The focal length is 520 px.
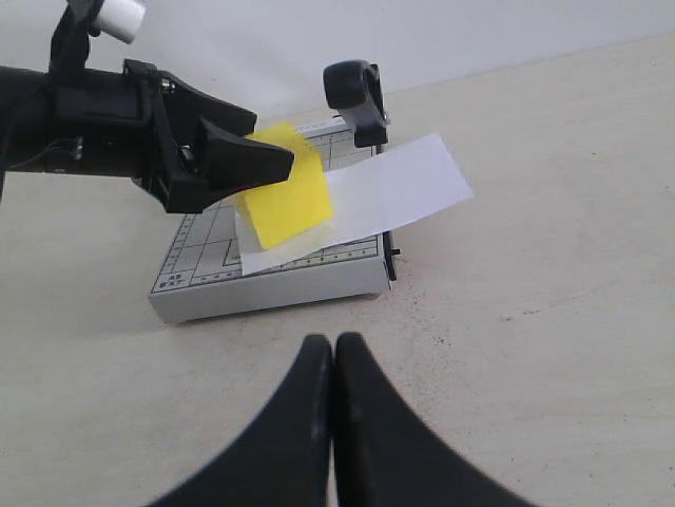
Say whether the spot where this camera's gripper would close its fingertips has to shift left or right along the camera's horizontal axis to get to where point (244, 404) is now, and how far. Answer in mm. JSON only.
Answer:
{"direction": "left", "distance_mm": 58}

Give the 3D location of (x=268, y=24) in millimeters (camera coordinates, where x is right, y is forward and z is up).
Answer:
(-80, 618, 244)

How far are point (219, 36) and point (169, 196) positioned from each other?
400mm

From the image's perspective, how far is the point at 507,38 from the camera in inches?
24.00

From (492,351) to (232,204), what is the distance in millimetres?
254

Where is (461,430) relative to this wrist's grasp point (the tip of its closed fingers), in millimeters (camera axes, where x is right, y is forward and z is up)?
(68, 163, -75)

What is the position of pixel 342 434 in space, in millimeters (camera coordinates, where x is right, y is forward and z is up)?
(1, 93, -36)

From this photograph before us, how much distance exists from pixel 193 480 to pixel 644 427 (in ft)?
0.881

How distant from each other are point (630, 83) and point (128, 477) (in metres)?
0.556

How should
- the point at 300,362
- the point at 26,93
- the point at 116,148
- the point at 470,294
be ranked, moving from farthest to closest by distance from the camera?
the point at 470,294, the point at 116,148, the point at 26,93, the point at 300,362

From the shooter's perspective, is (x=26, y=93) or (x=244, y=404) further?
(x=244, y=404)

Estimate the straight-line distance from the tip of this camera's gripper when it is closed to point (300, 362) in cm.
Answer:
2.2

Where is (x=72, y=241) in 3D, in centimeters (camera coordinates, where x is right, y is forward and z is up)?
(-28.3, 56.2, -1.0)

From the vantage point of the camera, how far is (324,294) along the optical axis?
0.377m

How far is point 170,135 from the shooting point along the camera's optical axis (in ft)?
0.983

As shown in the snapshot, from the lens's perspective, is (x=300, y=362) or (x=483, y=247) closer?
(x=300, y=362)

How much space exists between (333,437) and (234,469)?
0.038 m

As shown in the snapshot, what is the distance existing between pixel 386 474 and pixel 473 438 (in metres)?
0.236

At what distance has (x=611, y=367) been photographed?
0.291m

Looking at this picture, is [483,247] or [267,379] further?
[483,247]

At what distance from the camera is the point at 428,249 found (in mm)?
406

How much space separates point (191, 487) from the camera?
6.2 cm

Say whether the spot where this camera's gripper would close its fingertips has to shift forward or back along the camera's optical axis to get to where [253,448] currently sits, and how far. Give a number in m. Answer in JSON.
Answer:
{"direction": "back", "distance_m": 0.048}

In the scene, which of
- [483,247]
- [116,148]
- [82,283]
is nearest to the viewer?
[116,148]

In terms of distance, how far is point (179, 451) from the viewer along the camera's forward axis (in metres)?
0.318

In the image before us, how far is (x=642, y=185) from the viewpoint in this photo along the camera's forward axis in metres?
0.402

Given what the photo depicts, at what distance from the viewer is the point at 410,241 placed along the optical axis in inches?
16.53
